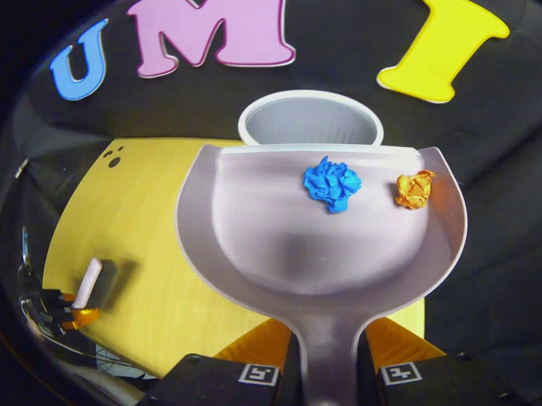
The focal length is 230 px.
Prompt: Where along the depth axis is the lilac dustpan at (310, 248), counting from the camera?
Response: About 15.9 cm.

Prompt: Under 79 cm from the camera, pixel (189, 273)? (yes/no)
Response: Yes.

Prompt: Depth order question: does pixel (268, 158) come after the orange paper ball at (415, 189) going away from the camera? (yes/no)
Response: Yes.

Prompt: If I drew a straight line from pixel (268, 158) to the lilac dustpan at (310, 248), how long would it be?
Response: About 8.9 cm.

